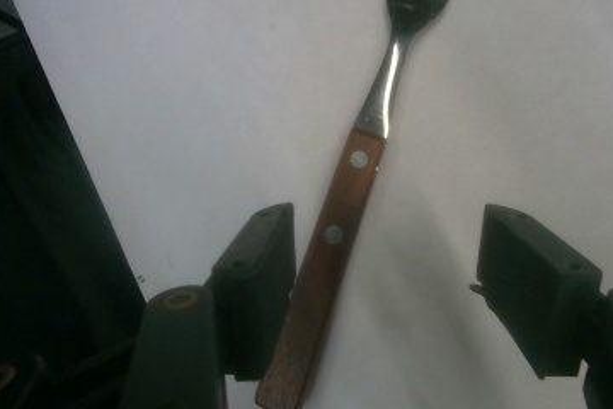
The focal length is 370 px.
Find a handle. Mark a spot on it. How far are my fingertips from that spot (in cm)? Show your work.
Where the fingertips would meet: at (382, 232), depth ≈ 11.2 cm
Handle: at (286, 379), depth ≈ 12.2 cm
Forward = object depth - fingertip depth = 12.2 - 11.2 = 1.0 cm
Right of the fingertips ≈ -3.1 cm
Down from the fingertips ≈ 4.9 cm
Distance = √(forward² + right² + down²) = √(1.0² + (-3.1)² + 4.9²) = 5.9 cm
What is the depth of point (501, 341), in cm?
12.7
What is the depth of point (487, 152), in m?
0.133
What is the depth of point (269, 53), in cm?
14.0
